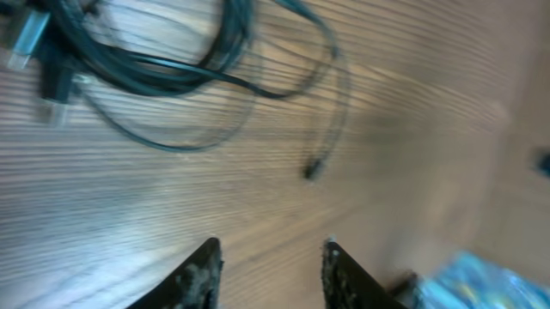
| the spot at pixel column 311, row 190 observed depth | 29.8cm |
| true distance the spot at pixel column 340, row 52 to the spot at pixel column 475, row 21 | 33.7cm |
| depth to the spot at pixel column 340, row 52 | 27.1cm |
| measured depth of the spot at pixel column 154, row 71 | 16.8cm |
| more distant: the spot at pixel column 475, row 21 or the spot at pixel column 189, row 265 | The spot at pixel column 475, row 21 |
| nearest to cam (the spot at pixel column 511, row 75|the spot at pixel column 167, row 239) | The spot at pixel column 167, row 239 |
